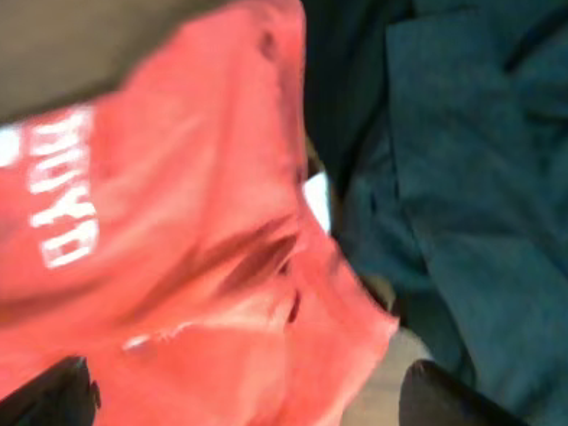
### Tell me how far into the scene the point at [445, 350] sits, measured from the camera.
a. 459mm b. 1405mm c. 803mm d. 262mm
d

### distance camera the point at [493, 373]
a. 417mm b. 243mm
b

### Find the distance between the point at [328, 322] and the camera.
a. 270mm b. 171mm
a

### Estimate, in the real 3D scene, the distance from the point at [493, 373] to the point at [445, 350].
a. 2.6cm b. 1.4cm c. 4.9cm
a

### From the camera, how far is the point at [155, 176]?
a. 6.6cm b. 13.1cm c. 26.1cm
c

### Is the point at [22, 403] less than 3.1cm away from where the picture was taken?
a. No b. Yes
a

